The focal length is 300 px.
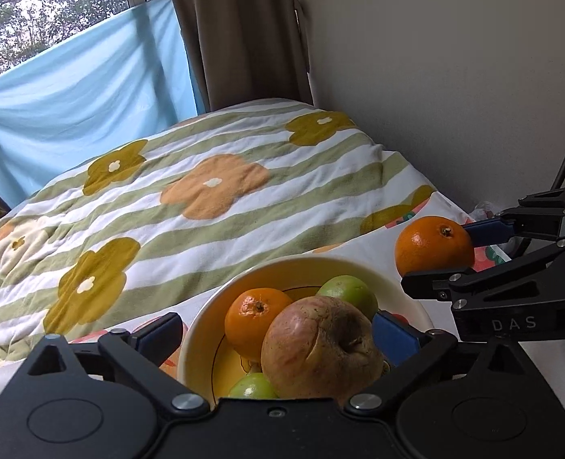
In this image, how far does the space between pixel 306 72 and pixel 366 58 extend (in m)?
0.42

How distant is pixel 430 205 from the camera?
33.0cm

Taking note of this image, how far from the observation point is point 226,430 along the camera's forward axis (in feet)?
0.17

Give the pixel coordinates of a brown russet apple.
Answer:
[321, 352]

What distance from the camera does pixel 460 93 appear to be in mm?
640

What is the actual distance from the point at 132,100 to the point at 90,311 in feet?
3.63

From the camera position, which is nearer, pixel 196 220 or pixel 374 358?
pixel 374 358

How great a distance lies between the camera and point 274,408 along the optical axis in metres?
0.06

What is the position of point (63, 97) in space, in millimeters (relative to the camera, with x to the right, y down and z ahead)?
(-1010, -636, 1028)

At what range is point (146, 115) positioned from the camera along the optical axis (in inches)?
50.78

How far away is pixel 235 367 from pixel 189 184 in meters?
0.65

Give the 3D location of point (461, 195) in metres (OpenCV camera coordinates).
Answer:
(0.543, -0.111, 0.796)

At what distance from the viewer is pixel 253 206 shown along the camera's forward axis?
0.69m

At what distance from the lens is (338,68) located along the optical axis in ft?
3.52

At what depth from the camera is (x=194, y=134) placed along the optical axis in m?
1.00

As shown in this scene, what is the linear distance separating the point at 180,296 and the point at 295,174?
420mm

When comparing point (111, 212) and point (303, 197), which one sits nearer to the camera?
point (303, 197)

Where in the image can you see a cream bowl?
(202, 318)

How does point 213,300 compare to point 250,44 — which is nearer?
point 213,300
